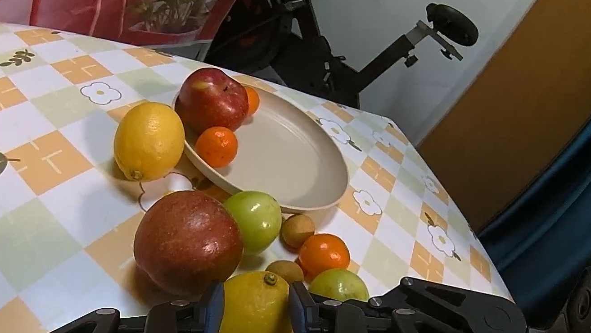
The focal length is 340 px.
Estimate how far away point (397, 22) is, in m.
1.185
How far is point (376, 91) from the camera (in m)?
1.388
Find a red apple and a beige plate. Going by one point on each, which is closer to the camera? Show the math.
Red apple: at (210, 98), depth ≈ 28.1 cm
Beige plate: at (287, 159), depth ≈ 36.1 cm
Comparison: 28.1 < 36.1
Closer to the camera: red apple
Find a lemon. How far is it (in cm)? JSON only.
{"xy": [150, 133], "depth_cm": 22.5}
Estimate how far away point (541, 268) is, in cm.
56.6
